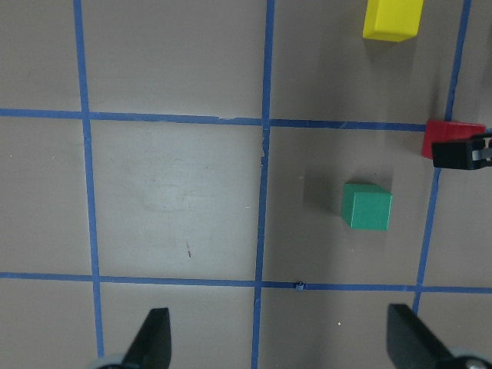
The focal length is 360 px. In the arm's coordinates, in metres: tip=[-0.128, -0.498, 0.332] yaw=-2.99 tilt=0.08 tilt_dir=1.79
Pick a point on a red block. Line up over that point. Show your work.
Red block: at (440, 131)
Spot straight below the gripper: (257, 180)
Gap right in the picture ~ 0.227 m
Gap up in the picture ~ 0.064 m
Picture right, in the arm's axes = (cos(yaw), sin(yaw)) = (cos(-2.99), sin(-2.99)) = (-0.989, -0.151)
Picture up, in the arm's axes = (-sin(yaw), cos(yaw)) = (0.151, -0.989)
Move = gap right * picture right + gap up * picture up = 0.227 * (-0.989, -0.151) + 0.064 * (0.151, -0.989) = (-0.215, -0.098) m
Target = tip + move = (-0.128, -0.498) + (-0.215, -0.098) = (-0.343, -0.596) m
Distance to move = sqrt((-0.215)**2 + (-0.098)**2) = 0.236 m
Lined up before the move (within 0.02 m)? 0.236 >= 0.02, so no
